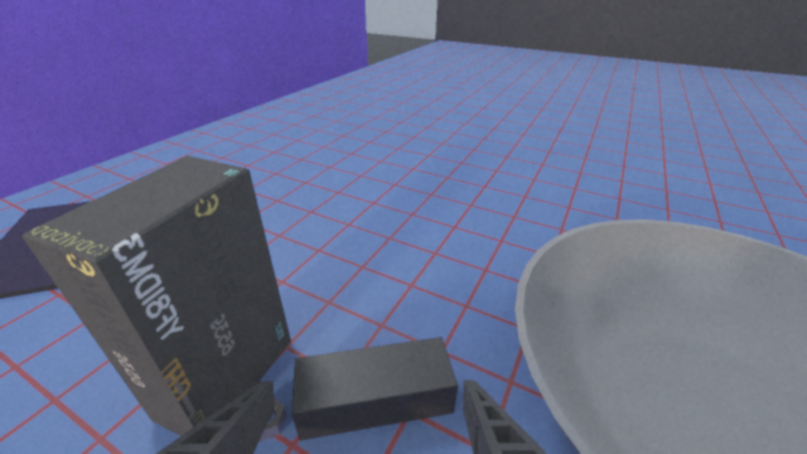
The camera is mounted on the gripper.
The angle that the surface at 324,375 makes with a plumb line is 90°.
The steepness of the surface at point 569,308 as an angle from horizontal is 40°.
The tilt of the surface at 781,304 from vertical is 45°.
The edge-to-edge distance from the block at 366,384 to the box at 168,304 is 2 cm.
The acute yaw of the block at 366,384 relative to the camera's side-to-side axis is 10°.
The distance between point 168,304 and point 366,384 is 7 cm.
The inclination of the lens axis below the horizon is 35°.
